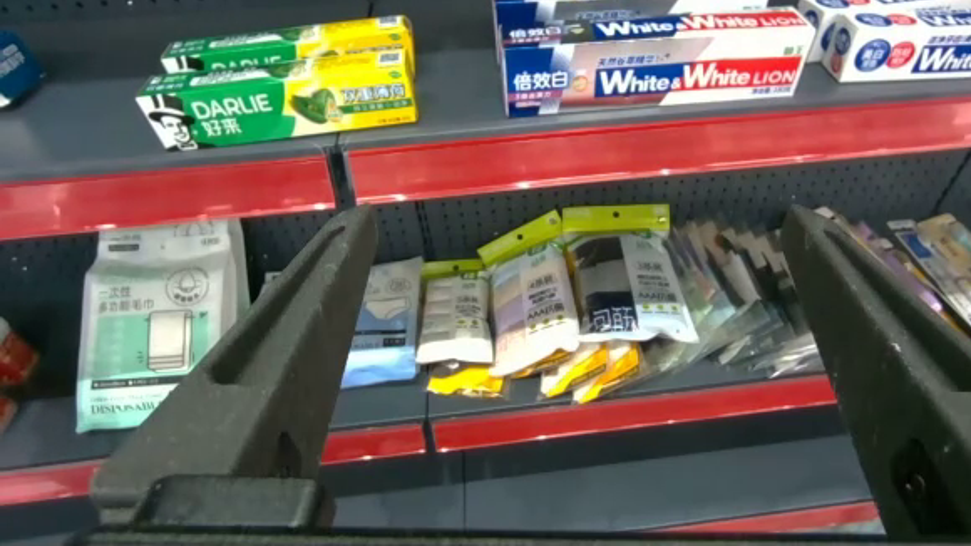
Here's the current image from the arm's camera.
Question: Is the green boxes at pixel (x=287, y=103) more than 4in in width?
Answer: no

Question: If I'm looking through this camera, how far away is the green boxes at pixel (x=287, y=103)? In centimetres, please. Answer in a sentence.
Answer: In camera coordinates, the green boxes at pixel (x=287, y=103) has a depth of 39.0cm.

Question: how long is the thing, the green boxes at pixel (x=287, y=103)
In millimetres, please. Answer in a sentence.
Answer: At full length, the green boxes at pixel (x=287, y=103) measures close to 186mm.

